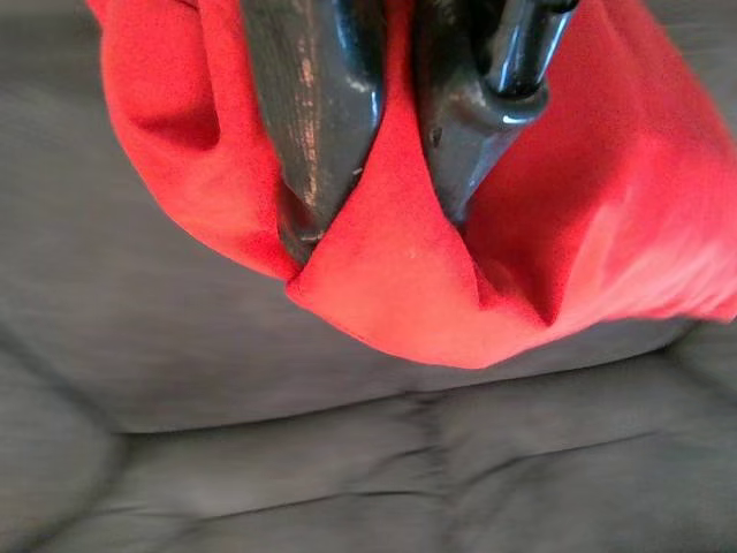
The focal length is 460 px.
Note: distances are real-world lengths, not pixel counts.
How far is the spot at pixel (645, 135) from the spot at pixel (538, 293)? Best guess: 46mm.
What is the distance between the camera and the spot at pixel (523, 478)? I'd say 737mm.
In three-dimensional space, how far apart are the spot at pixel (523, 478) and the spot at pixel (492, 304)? Roughly 760mm in a straight line.
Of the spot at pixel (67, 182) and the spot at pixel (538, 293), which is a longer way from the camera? Farther: the spot at pixel (67, 182)
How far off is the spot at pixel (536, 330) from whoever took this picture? 98mm from the camera.
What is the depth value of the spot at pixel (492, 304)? That's 86mm.
